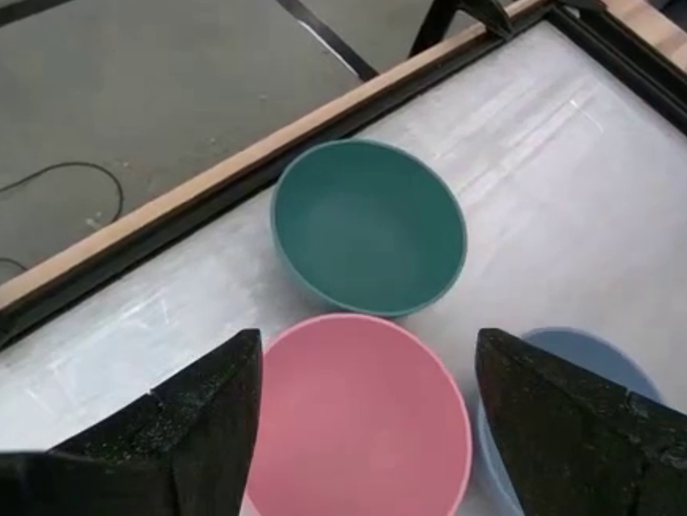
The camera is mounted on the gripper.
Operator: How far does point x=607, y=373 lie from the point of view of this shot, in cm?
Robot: 39.2
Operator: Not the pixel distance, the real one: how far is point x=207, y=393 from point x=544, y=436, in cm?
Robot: 5.2
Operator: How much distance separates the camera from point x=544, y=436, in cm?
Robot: 8.0
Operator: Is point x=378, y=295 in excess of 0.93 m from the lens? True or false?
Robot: false
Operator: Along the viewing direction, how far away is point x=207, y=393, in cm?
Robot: 7.3
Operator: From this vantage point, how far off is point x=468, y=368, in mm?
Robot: 434
